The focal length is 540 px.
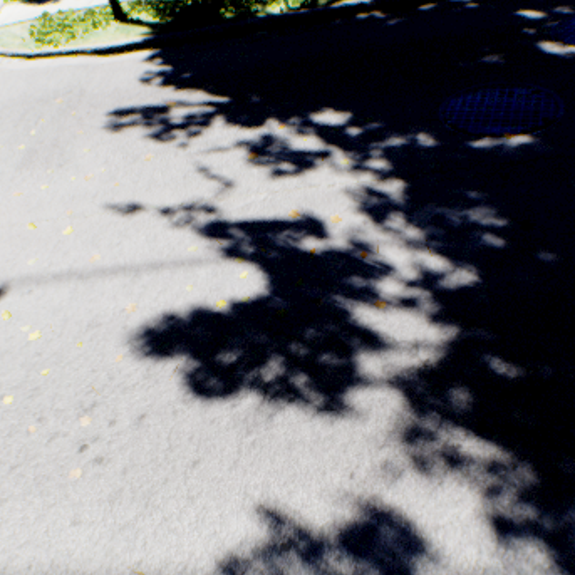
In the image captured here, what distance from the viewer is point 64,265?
195 inches

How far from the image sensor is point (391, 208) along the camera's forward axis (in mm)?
4876

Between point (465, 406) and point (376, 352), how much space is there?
0.70m

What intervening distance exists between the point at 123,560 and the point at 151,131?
5.21 m

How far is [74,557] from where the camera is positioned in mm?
2795

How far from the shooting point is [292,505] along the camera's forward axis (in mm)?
2878

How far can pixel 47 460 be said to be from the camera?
10.9ft

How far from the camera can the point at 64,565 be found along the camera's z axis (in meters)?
2.76

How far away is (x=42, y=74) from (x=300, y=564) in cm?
846

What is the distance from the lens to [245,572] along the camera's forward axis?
2.62m

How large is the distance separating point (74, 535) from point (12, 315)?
7.50 feet

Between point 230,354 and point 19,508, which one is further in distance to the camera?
point 230,354

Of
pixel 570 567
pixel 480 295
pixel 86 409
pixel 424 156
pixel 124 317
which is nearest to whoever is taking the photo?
pixel 570 567

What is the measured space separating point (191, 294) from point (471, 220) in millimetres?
2361

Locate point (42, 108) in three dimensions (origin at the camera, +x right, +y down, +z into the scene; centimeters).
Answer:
(-334, -236, 773)

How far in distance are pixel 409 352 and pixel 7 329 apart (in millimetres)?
3249

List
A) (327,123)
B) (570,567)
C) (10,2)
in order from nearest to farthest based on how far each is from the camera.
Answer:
(570,567) < (327,123) < (10,2)

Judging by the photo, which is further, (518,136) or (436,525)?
(518,136)

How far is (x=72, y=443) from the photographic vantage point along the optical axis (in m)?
3.40

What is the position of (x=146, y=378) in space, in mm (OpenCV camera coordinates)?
(-1013, 664, 3760)

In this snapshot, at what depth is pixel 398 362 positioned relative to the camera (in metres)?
3.56

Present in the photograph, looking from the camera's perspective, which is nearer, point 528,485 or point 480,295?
point 528,485

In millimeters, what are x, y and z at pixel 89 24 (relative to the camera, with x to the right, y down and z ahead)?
(-3281, -4212, 9634)
